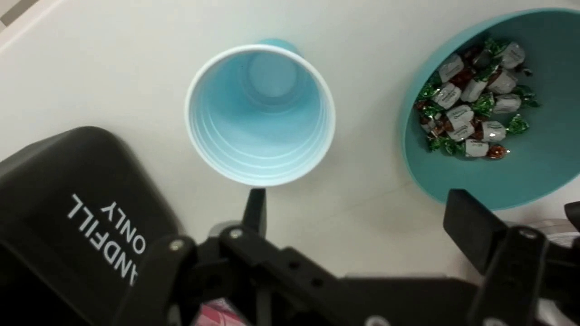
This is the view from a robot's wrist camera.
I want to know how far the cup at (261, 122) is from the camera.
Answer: Estimated at 0.309 meters.
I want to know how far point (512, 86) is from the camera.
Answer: Estimated at 0.305 meters.
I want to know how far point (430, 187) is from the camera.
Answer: Estimated at 0.308 meters.
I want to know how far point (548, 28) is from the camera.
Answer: Estimated at 0.256 meters.
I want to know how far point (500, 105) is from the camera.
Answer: Estimated at 0.314 meters.
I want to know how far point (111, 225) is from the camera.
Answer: Estimated at 0.298 meters.
